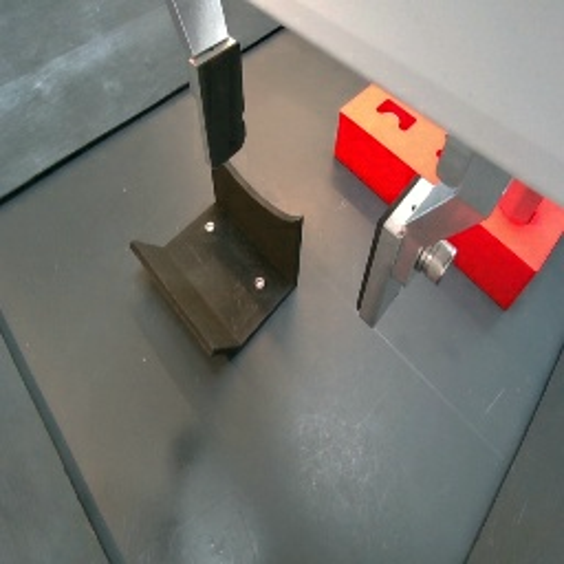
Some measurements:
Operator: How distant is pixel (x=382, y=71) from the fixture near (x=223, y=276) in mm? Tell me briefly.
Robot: 276 millimeters or so.
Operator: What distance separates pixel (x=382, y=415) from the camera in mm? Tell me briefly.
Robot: I'd estimate 289 millimeters.
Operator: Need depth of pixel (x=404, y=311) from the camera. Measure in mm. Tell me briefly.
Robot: It's about 332 millimeters away.
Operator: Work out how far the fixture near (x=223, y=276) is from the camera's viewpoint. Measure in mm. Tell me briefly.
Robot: Depth: 340 millimeters.
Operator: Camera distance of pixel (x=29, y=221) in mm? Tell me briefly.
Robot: Somewhere near 378 millimeters.
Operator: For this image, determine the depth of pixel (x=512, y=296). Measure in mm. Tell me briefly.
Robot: Its depth is about 321 millimeters.
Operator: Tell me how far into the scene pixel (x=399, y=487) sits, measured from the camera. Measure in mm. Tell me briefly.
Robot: About 264 millimeters from the camera.
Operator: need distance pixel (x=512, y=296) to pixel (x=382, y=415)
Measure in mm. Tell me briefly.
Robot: About 156 millimeters, straight-line.
